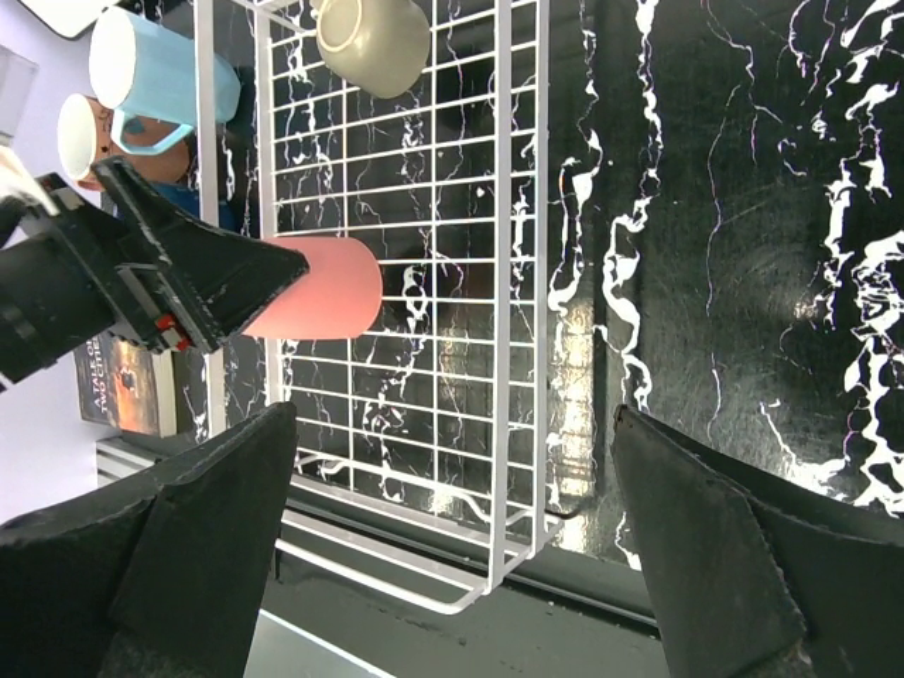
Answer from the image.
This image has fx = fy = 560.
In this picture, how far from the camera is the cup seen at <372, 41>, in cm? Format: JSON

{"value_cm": 34.4}

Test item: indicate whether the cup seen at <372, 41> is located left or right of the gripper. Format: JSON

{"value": "left"}

